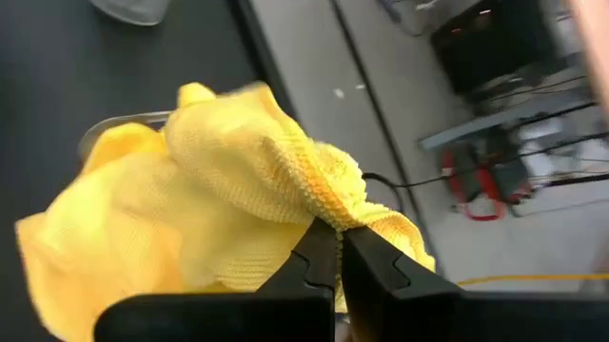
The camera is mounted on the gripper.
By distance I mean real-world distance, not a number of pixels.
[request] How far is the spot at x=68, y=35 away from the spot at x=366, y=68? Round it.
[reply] About 164 centimeters
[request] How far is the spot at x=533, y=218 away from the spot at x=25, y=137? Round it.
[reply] About 309 centimeters
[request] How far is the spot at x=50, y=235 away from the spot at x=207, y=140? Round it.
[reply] About 13 centimeters
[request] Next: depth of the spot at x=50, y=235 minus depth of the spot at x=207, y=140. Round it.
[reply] About 5 centimeters
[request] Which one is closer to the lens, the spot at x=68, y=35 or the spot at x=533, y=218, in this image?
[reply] The spot at x=68, y=35
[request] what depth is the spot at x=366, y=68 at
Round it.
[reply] About 177 centimeters
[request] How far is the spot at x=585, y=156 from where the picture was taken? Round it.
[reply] About 212 centimeters
